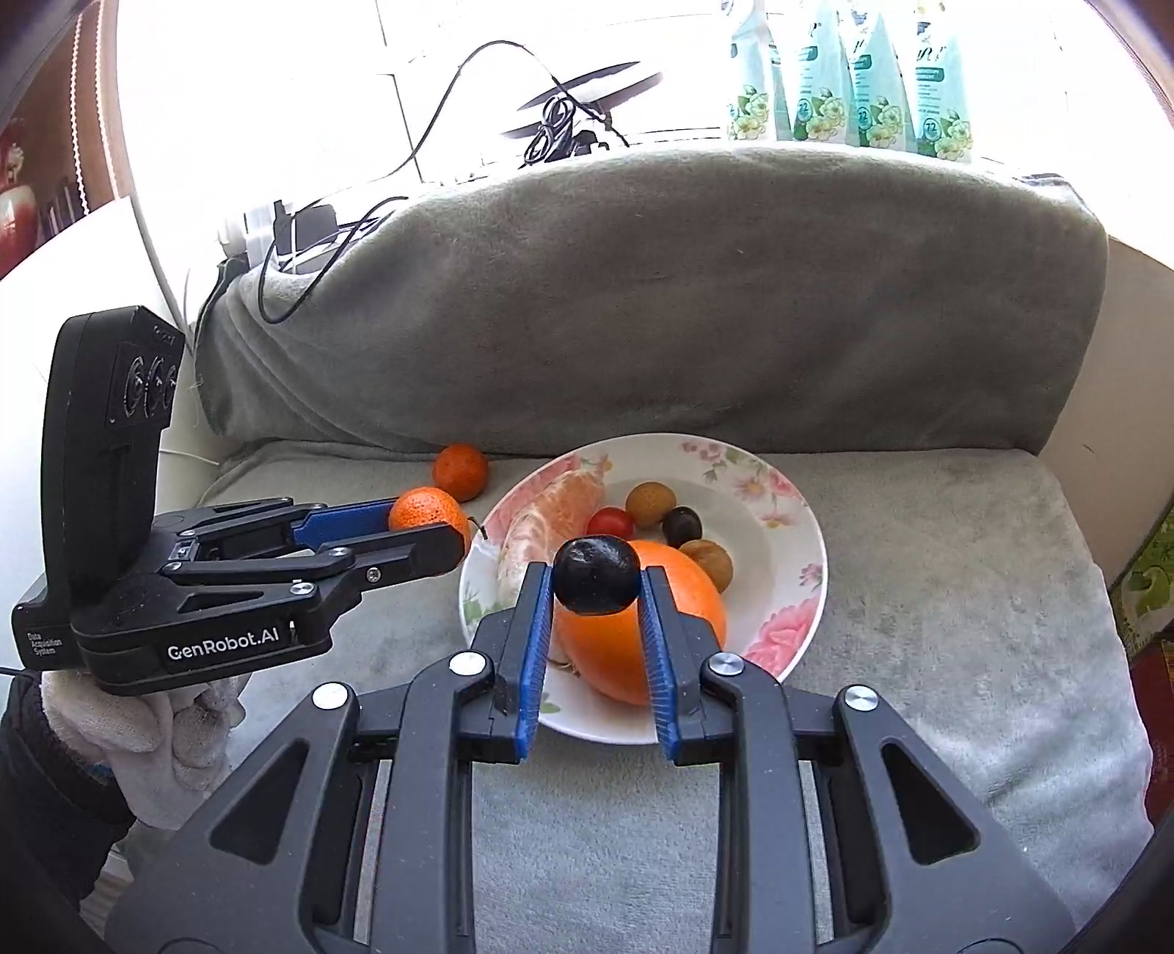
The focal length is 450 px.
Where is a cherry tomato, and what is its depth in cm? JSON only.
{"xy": [609, 521], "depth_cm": 23.9}
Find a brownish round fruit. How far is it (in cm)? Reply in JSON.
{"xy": [650, 498], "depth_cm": 24.4}
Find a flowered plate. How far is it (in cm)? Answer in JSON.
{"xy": [748, 508], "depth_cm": 23.0}
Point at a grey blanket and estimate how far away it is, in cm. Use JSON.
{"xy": [792, 296], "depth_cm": 21.4}
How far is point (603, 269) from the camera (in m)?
0.228
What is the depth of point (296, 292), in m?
0.246
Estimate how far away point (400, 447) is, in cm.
36.4
